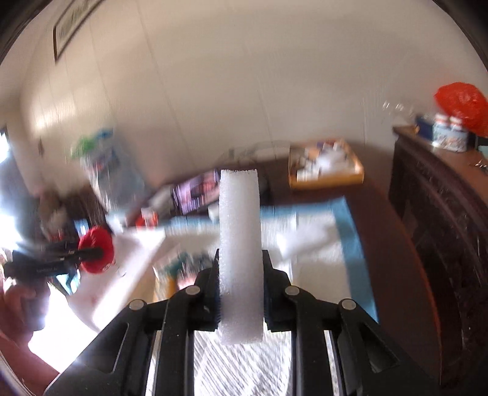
Input: The white foam block at (x=239, y=253): how wide? Answer in cm. Use a full sentence.
Output: The width of the white foam block at (x=239, y=253) is 2.1 centimeters.
Input: Which of the box at (x=300, y=151) and the phone is at the front, depth-wise? Use a full sentence.
Output: Checking the box at (x=300, y=151) against the phone, the one with less depth is the phone.
